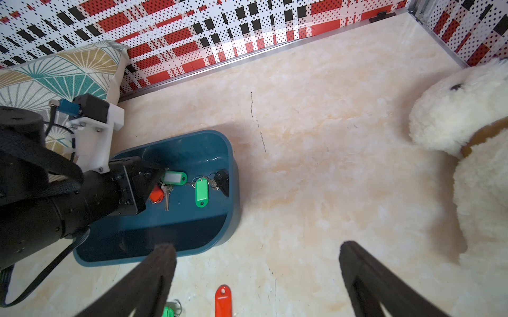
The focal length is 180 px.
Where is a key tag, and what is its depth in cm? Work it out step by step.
Position in the image: (202, 184)
Endpoints: (199, 177), (200, 207)
Apparent size = sqrt((200 - 199)^2 + (207 - 177)^2) = 30 px
Actual size: about 4.9 cm
Depth = focal length * actual size / apparent size = 180 * 4.9 / 30 = 29.4 cm
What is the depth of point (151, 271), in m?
0.080
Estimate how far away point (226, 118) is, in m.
0.377
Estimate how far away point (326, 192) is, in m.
0.265
